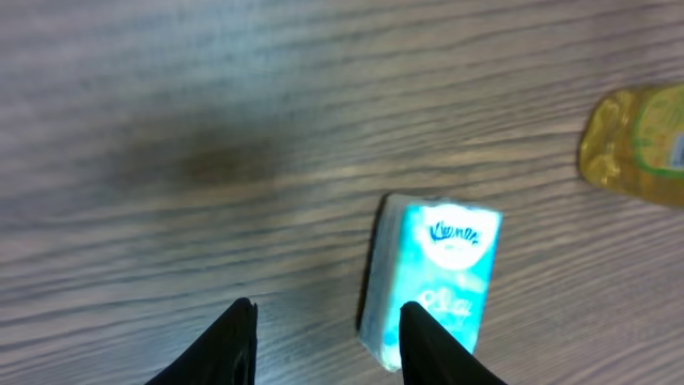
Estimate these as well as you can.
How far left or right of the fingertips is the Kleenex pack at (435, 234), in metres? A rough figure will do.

right 0.04 m

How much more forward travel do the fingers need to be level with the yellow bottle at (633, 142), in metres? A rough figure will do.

0.09 m

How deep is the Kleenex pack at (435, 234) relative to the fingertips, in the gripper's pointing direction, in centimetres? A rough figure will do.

5 cm

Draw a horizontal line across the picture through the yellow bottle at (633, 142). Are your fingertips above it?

nope

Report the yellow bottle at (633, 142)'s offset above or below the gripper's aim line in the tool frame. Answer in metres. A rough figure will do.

up 0.02 m

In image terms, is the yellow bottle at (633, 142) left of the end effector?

nope

